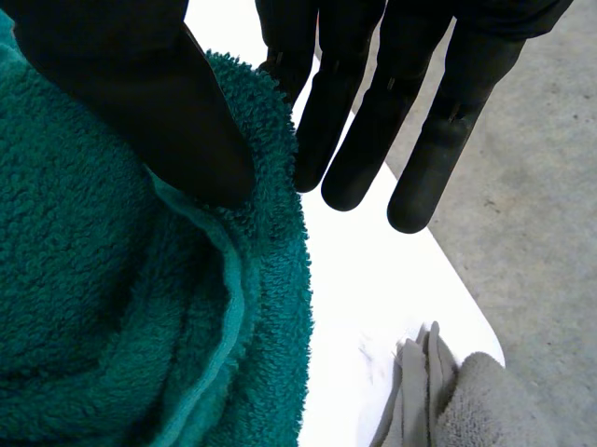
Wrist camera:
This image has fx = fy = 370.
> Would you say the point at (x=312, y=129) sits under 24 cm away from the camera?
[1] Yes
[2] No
[1]
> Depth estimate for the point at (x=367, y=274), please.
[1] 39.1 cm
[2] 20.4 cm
[1]
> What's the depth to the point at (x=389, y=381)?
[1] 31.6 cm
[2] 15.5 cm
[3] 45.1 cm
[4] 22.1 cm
[1]
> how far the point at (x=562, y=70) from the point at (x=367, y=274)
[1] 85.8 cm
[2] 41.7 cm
[2]
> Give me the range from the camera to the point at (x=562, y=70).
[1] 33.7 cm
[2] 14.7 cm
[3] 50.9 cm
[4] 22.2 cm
[3]
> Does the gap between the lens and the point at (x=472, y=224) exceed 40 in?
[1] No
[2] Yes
[1]
